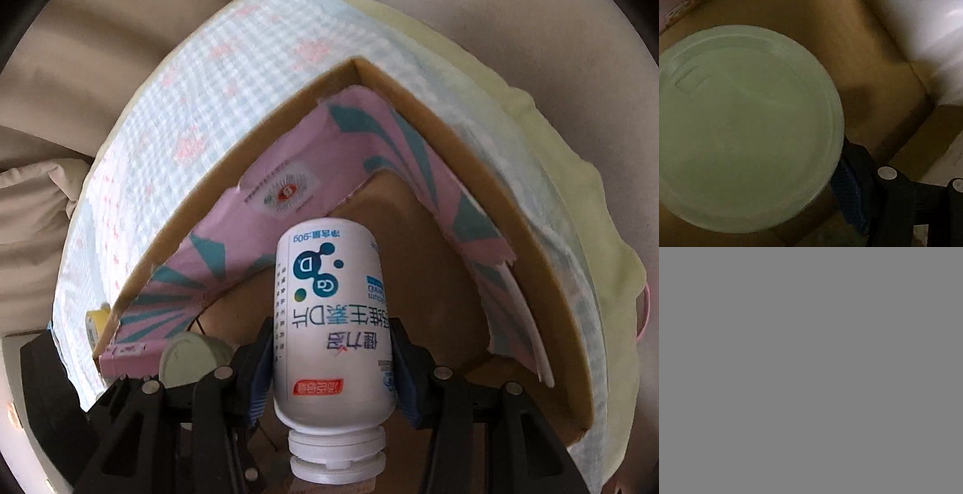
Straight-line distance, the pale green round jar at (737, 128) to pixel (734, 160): 1.1 centimetres.
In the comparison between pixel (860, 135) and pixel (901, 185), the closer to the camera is pixel (901, 185).
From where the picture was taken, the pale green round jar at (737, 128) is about 8.5 centimetres away.
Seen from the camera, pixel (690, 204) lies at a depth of 7.8 centimetres.
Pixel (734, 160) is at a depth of 8.4 centimetres.
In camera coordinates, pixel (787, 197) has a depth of 8.7 centimetres.
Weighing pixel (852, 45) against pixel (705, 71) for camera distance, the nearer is pixel (705, 71).
